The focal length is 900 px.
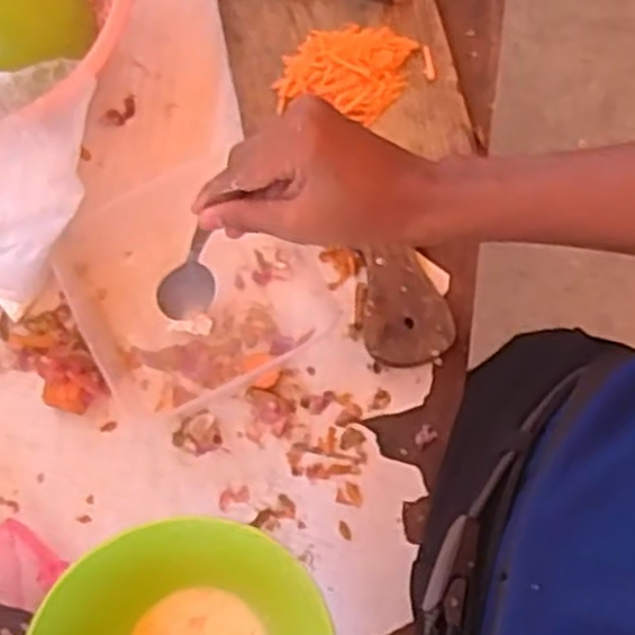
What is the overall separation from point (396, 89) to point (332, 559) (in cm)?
35.3

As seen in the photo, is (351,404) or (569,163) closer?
(569,163)

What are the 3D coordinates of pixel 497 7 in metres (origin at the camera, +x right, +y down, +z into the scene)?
(0.144, -0.247, 0.731)

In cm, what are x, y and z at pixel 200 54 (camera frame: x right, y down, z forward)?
(-9.2, -20.7, 72.0)

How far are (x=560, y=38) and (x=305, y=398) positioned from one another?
120.6 cm

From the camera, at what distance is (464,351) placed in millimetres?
649

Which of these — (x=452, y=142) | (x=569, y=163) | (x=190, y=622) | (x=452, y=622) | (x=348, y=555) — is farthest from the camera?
(x=452, y=142)

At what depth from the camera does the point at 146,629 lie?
49.5cm

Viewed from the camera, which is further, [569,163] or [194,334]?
[194,334]

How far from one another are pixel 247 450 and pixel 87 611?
200mm

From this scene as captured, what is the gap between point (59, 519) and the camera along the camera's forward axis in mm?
615

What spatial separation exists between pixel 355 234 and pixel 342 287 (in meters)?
0.18

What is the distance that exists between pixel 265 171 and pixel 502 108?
1164 mm

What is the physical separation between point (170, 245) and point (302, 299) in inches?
4.27

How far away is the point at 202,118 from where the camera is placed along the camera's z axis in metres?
0.70

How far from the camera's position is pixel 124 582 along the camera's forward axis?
17.98 inches

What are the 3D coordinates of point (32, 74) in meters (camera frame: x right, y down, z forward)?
(-0.165, -0.140, 0.527)

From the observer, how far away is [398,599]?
0.59m

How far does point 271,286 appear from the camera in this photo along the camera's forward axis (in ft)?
2.16

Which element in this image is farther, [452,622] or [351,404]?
[351,404]

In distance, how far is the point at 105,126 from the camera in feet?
2.32

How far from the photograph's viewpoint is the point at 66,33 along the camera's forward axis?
26.50 inches

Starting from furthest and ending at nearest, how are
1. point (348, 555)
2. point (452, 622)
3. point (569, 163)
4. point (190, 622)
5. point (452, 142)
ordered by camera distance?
point (452, 142) > point (348, 555) > point (190, 622) > point (569, 163) > point (452, 622)
